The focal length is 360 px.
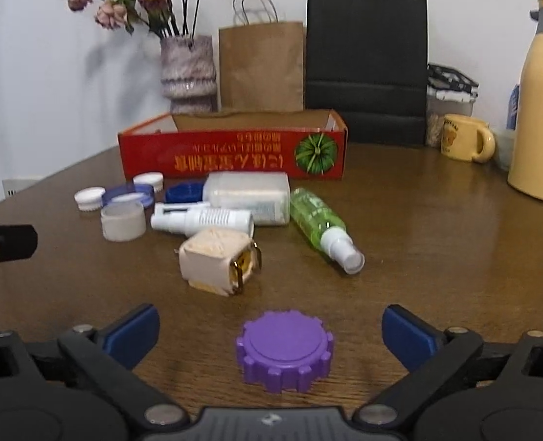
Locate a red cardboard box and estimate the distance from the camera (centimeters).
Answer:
(232, 157), 49.7 centimeters

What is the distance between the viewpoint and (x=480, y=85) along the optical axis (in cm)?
73.3

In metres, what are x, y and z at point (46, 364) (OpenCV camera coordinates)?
(-0.057, 0.037, 0.074)

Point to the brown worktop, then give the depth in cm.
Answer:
[443, 259], 29.7 cm

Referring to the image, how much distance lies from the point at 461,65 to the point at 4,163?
1.57m

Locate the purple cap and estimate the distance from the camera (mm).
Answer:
(283,350), 181 mm

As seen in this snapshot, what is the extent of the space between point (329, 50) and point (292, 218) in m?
0.49

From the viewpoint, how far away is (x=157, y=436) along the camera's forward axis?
0.05 m

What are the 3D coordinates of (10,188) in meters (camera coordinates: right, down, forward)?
(-1.040, -0.129, 1.173)

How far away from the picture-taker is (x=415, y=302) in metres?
0.24

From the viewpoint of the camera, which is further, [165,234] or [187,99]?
[187,99]

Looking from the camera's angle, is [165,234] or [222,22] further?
[222,22]

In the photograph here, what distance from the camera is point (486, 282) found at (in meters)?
0.26

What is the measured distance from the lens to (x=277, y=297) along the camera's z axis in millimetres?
254

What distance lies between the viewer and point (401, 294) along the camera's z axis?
0.831 feet

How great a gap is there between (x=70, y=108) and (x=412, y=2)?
1.01 meters

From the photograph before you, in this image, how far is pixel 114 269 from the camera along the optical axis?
11.33 inches

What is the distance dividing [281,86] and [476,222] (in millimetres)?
547

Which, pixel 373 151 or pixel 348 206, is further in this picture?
pixel 373 151

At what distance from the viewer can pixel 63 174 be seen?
22.83 inches
